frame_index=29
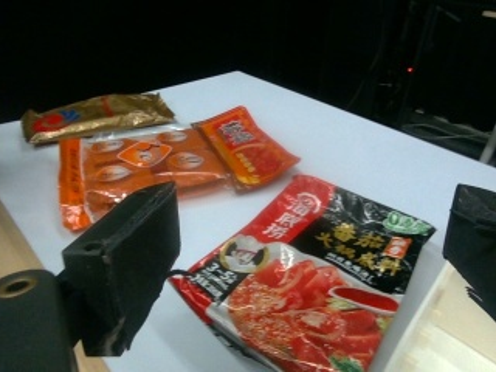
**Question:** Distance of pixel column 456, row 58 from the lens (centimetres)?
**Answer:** 187.3 cm

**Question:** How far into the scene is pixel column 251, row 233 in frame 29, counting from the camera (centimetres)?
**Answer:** 29.1 cm

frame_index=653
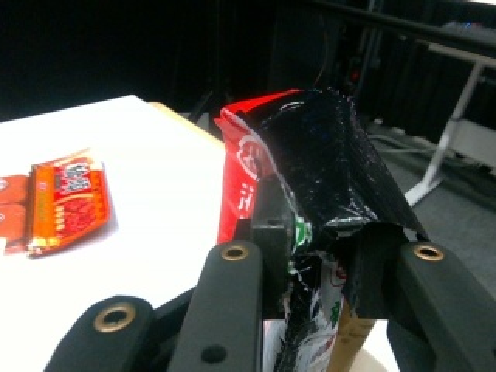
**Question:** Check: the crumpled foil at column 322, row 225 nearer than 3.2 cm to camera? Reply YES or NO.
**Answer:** NO

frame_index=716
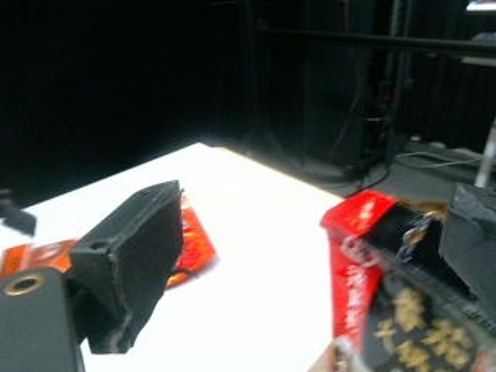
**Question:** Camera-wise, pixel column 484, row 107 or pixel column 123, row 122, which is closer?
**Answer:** pixel column 123, row 122

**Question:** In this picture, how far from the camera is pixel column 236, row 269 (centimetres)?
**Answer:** 44.9 cm

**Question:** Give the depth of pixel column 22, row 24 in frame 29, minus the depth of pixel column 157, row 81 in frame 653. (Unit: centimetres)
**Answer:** -56.7 cm

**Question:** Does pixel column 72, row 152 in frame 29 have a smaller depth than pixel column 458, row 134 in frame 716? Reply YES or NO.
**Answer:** YES

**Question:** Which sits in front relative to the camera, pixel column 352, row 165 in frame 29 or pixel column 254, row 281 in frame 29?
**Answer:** pixel column 254, row 281 in frame 29

